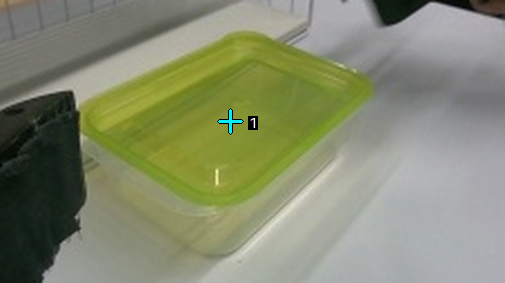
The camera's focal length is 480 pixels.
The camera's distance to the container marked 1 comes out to 0.29 metres.
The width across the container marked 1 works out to 0.14 metres.
